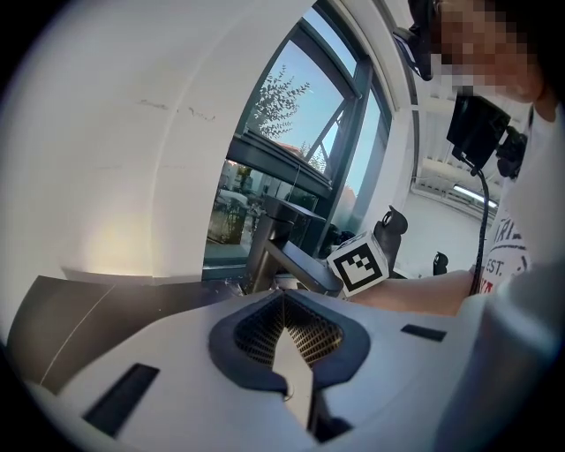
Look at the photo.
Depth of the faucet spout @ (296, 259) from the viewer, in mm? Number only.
163
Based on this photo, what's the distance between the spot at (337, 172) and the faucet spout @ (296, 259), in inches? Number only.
35.7
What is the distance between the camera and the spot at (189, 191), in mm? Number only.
181
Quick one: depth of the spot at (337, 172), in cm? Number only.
87.6
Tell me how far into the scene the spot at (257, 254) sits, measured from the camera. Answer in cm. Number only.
20.9
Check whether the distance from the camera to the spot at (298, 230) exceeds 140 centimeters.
no
